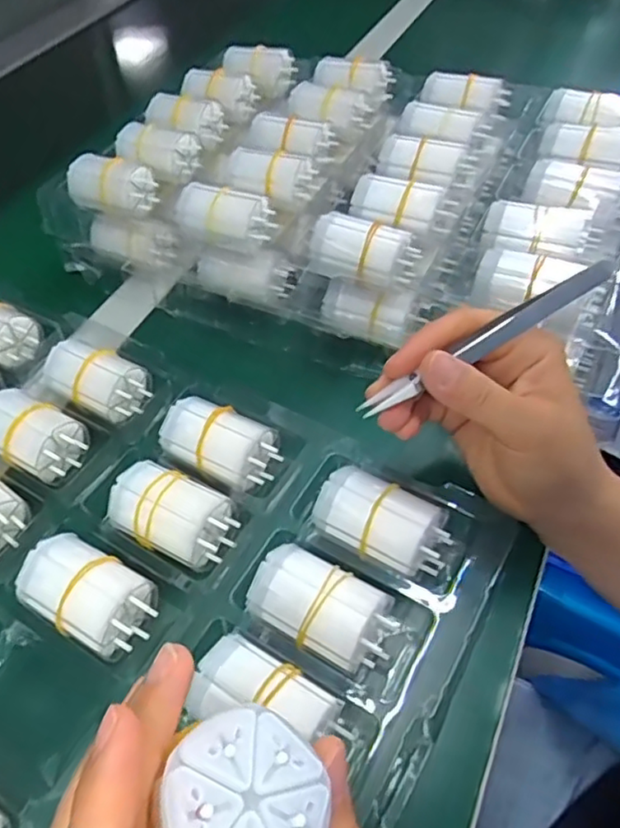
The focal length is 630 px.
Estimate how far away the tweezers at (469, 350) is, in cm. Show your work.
Edge pixels: (363, 415), (610, 265)
Actual size across the view ~ 12.8 cm
Size in pixels = sqrt((610 - 363)**2 + (415 - 265)**2) = 289 px
Distance = focal length * actual size / size in pixels = 630 * 12.8 / 289 = 27.9 cm
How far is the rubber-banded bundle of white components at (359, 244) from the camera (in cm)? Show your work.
Edge pixels: (310, 239), (418, 266)
Actual size across the view ~ 6.7 cm
Size in pixels = sqrt((418 - 310)**2 + (266 - 239)**2) = 111 px
Distance = focal length * actual size / size in pixels = 630 * 6.7 / 111 = 38.0 cm
